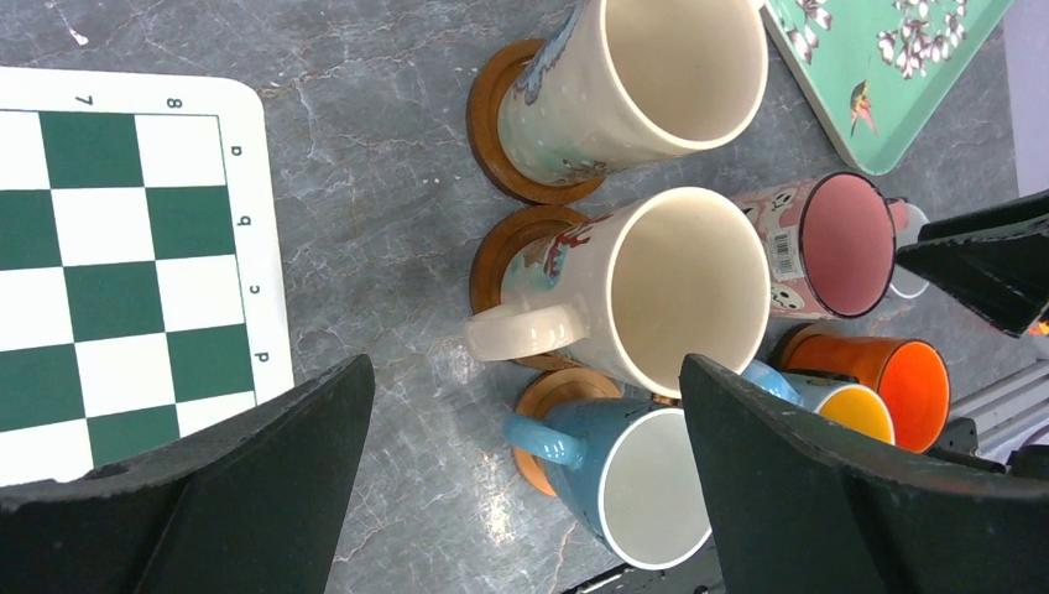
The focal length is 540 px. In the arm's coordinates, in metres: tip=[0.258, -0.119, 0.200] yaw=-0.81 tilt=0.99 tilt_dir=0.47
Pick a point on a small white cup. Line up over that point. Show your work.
Small white cup: at (635, 291)
Going straight down, the gripper lands at: (399, 342)
Gap right in the image ≈ 0.121 m
Gap up in the image ≈ 0.030 m
Image right, in the arm's axes = (cos(yaw), sin(yaw)) = (cos(-0.81), sin(-0.81)) = (0.689, -0.724)
Image up, in the arm's axes = (-sin(yaw), cos(yaw)) = (0.724, 0.689)
Move = gap right × image right + gap up × image up = 0.121 × (0.689, -0.724) + 0.030 × (0.724, 0.689) = (0.105, -0.067) m
Goal = tip + move = (0.258, -0.119) + (0.105, -0.067) = (0.363, -0.186) m
Distance to move = √(0.105² + (-0.067)²) = 0.125 m
Already lined up (within 0.02 m)? 0.125 ≥ 0.02, so no
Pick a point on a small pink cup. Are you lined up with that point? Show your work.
Small pink cup: at (820, 219)
Going straight down, the gripper lands at: (399, 342)
Gap right in the image ≈ 0.213 m
Gap up in the image ≈ 0.070 m
Image right, in the arm's axes = (cos(yaw), sin(yaw)) = (cos(-0.81), sin(-0.81)) = (0.689, -0.724)
Image up, in the arm's axes = (-sin(yaw), cos(yaw)) = (0.724, 0.689)
Move = gap right × image right + gap up × image up = 0.213 × (0.689, -0.724) + 0.070 × (0.724, 0.689) = (0.197, -0.106) m
Goal = tip + move = (0.258, -0.119) + (0.197, -0.106) = (0.455, -0.225) m
Distance to move = √(0.197² + (-0.106)²) = 0.224 m
Lined up (within 0.02 m)? 0.224 ≥ 0.02, so no
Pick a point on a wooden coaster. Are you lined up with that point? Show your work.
Wooden coaster: at (511, 58)
Going straight down, the gripper lands at: (399, 342)
Gap right in the image ≈ 0.065 m
Gap up in the image ≈ 0.180 m
Image right, in the arm's axes = (cos(yaw), sin(yaw)) = (cos(-0.81), sin(-0.81)) = (0.689, -0.724)
Image up, in the arm's axes = (-sin(yaw), cos(yaw)) = (0.724, 0.689)
Move = gap right × image right + gap up × image up = 0.065 × (0.689, -0.724) + 0.180 × (0.724, 0.689) = (0.175, 0.077) m
Goal = tip + move = (0.258, -0.119) + (0.175, 0.077) = (0.433, -0.042) m
Distance to move = √(0.175² + 0.077²) = 0.191 m
Lined up (within 0.02 m)? 0.191 ≥ 0.02, so no
